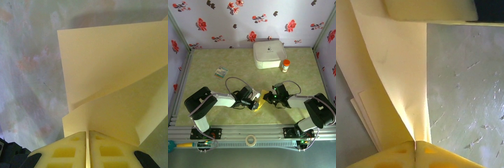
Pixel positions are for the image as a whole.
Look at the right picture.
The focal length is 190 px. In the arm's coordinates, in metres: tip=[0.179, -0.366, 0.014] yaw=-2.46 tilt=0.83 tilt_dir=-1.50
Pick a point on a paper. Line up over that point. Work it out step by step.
Paper: pixel (398, 60)
Where the gripper would land: (415, 139)
Gap right in the picture ≈ -0.013 m
Gap up in the picture ≈ 0.039 m
Picture right, in the arm's axes = (cos(yaw), sin(yaw)) = (cos(-2.46), sin(-2.46)) = (-0.777, -0.630)
Picture up, in the arm's axes = (-sin(yaw), cos(yaw)) = (0.630, -0.777)
Move = gap right · picture right + gap up · picture up = -0.013 · (-0.777, -0.630) + 0.039 · (0.630, -0.777) = (0.035, -0.022) m
Goal = tip + move = (0.179, -0.366) + (0.035, -0.022) = (0.214, -0.388) m
Distance to move = √(0.035² + (-0.022)²) = 0.041 m
Lined up before the move (within 0.02 m)? 0.041 ≥ 0.02, so no
